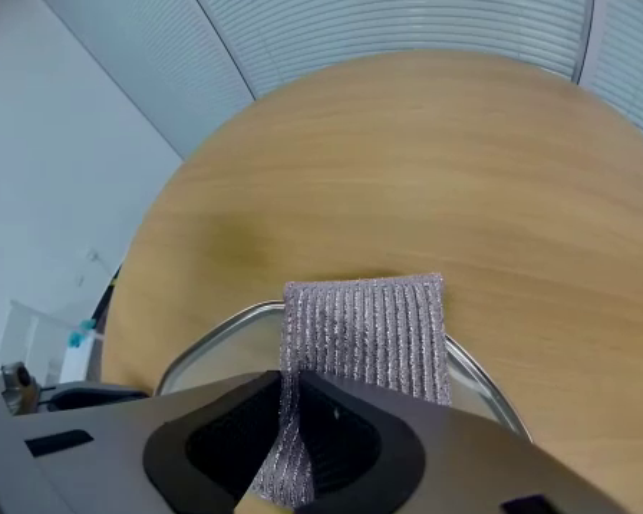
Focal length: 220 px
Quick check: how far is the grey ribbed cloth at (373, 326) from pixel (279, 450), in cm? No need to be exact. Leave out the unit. 9
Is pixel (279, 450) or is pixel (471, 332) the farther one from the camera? pixel (471, 332)
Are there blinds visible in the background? Yes, pale slatted blinds can be seen behind the table.
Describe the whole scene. A gripper with black fingertips pinches a sparkly, silvery-grey ribbed cloth above a light wooden table with a rounded edge. Beneath the cloth is a round object with a shiny metallic rim. Behind the table are pale slatted blinds and a white wall, with a few partly visible items at the lower left.
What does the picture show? The picture shows a gripper holding a glittery grey ribbed cloth over a metal-rimmed round object on a wooden table.
